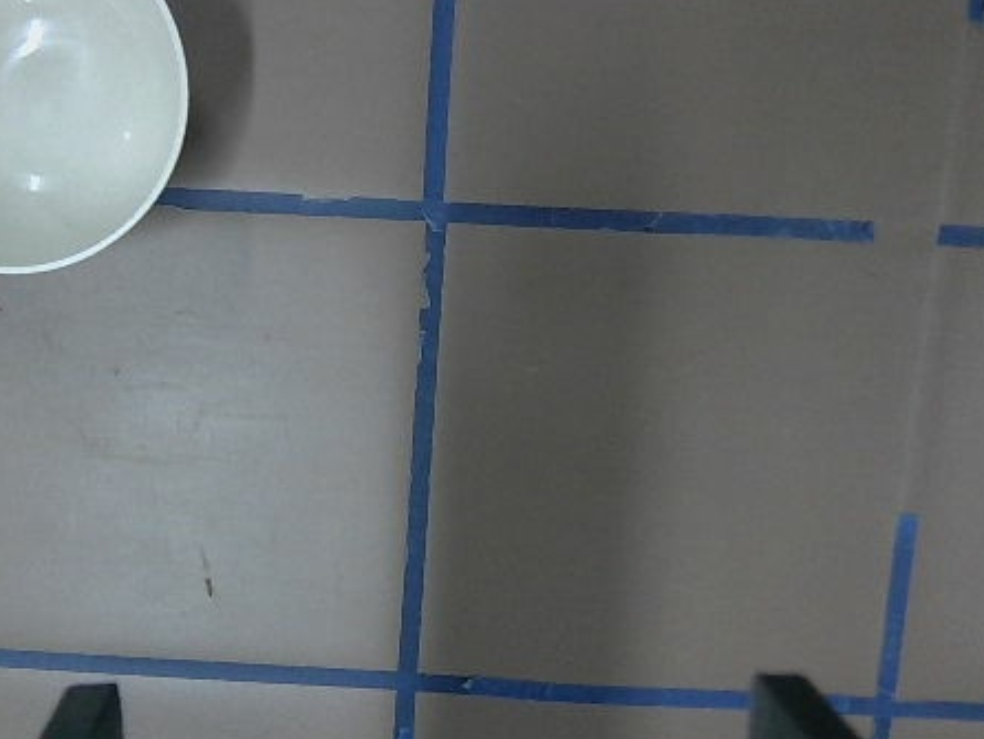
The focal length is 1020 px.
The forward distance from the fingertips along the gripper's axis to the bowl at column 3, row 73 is 33.7 cm.
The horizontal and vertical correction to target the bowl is 17.8 cm to the left and 14.2 cm up.
